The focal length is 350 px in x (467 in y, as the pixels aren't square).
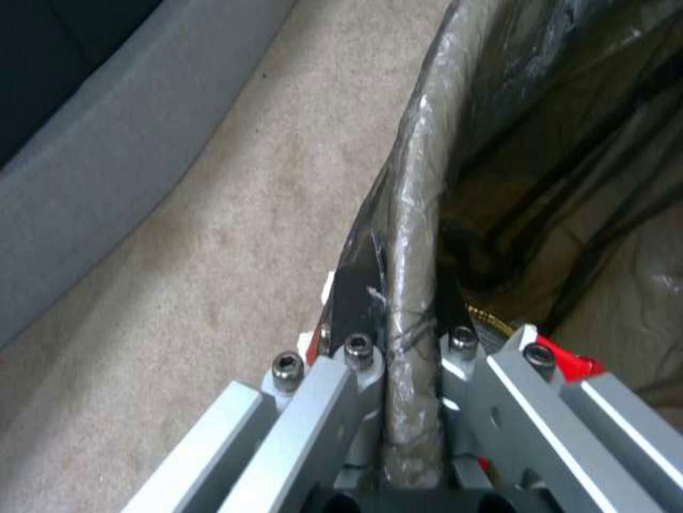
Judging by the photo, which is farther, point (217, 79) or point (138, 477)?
point (217, 79)

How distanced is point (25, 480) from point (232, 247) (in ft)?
1.270

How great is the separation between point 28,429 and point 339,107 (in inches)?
25.80

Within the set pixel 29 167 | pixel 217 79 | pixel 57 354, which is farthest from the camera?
pixel 217 79

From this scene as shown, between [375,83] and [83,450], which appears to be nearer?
[83,450]

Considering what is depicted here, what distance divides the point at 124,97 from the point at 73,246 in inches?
8.06

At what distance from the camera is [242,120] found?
712mm

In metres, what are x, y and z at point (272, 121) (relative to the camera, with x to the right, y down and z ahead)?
(-0.139, -0.215, 0.698)

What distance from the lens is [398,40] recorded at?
73.2 cm

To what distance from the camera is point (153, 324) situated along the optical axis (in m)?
0.566

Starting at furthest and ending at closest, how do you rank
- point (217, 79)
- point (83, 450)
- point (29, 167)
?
1. point (217, 79)
2. point (83, 450)
3. point (29, 167)

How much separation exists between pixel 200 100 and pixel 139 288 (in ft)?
0.913

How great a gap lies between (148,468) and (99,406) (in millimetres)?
122

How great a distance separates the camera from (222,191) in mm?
649

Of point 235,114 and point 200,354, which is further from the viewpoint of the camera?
point 235,114

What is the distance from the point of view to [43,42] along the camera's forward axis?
43.0cm

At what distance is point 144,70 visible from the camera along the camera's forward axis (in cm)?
52.5

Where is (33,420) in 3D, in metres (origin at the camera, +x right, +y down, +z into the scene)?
(-0.479, 0.182, 0.537)

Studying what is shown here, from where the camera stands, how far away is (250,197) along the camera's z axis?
634mm

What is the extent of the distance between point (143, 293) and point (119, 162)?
0.543 ft

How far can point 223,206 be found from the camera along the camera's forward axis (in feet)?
2.083

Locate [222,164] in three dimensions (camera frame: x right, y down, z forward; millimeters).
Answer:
(-232, -146, 675)

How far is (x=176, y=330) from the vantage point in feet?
1.821
